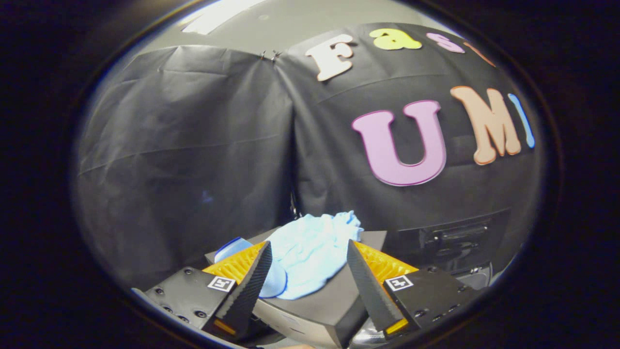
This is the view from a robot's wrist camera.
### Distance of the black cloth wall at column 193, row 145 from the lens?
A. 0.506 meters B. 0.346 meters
B

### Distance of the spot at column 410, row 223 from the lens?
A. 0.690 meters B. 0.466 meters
B

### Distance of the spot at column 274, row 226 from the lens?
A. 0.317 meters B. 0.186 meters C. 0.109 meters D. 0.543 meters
D

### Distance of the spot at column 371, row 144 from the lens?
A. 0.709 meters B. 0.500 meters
B

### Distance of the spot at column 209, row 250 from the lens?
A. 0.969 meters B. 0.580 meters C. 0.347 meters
C

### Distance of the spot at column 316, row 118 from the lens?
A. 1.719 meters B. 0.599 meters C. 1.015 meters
B

